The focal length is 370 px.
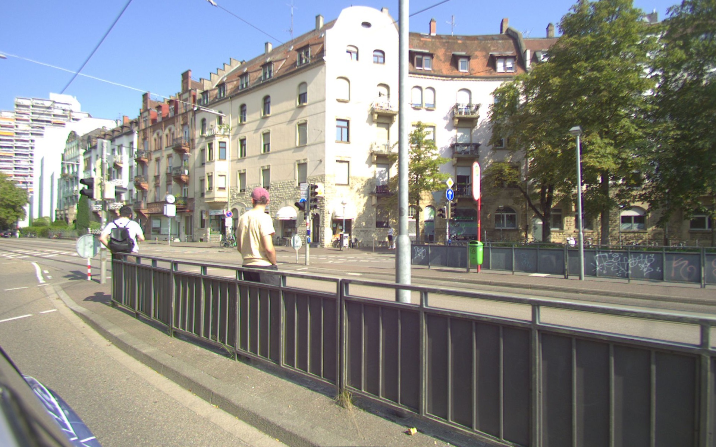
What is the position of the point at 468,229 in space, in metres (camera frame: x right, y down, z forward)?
(10.37, 0.65, 33.26)

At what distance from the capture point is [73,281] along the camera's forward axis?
11.0 m

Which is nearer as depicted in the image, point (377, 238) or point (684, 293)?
point (684, 293)

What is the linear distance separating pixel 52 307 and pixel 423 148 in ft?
96.7

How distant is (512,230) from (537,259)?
23763 millimetres

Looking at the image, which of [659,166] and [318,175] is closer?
[659,166]

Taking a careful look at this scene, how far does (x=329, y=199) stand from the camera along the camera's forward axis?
3050cm

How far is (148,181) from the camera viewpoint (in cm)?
5161

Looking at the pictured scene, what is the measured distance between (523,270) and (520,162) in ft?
82.2

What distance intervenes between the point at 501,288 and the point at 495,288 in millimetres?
180

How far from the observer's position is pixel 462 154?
3364cm

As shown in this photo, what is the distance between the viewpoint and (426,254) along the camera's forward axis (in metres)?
13.2

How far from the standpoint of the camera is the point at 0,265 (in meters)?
16.0

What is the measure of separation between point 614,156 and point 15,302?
21429 mm

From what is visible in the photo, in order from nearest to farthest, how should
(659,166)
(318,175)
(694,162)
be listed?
(694,162), (659,166), (318,175)

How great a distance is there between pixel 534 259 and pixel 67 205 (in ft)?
295

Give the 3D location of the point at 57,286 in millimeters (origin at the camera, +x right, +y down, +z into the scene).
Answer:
(-7831, 1658, 9889)

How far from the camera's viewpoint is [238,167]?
38.1 m

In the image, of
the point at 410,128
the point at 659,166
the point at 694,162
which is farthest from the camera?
the point at 659,166

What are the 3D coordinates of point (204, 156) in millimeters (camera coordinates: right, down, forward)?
(-17036, -7356, 42786)

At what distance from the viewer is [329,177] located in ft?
100

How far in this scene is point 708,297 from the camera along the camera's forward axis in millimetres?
7471

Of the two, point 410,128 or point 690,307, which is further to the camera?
point 690,307
